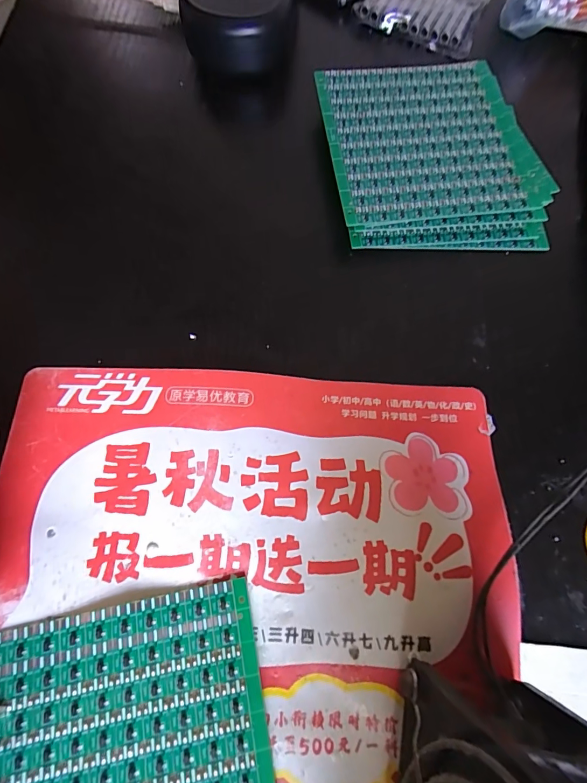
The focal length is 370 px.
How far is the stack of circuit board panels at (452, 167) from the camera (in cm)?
18.8
